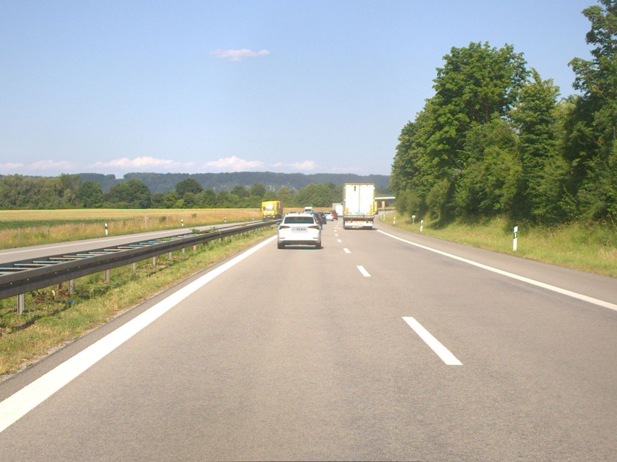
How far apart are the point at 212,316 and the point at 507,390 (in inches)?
314

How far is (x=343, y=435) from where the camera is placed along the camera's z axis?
9.08 metres

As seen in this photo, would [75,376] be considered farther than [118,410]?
Yes

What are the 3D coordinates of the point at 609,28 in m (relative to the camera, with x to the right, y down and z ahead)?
(11.90, -7.96, 52.20)

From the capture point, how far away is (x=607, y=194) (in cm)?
5351

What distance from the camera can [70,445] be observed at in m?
8.52

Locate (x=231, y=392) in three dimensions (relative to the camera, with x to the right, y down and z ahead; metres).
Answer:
(-0.65, 1.35, 11.11)

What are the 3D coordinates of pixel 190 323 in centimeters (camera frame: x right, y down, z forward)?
(-159, 124, 1784)

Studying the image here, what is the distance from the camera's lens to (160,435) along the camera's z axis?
8942 millimetres

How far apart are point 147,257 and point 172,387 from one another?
662 inches

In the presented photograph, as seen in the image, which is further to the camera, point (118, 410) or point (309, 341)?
point (309, 341)

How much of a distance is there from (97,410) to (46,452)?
5.73 ft

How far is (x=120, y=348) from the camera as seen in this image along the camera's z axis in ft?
47.4

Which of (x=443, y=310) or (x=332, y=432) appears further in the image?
(x=443, y=310)

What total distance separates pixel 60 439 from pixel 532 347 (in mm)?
7482

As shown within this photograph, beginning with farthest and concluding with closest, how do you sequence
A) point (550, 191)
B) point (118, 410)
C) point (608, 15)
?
point (550, 191) → point (608, 15) → point (118, 410)

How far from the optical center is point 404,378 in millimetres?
12055

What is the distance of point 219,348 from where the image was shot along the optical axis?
14590 millimetres

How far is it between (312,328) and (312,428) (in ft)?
25.2

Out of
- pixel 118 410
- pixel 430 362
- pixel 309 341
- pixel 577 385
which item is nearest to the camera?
pixel 118 410

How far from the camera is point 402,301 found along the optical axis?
73.9 ft

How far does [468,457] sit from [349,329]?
29.1 feet

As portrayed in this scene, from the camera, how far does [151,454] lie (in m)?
8.28
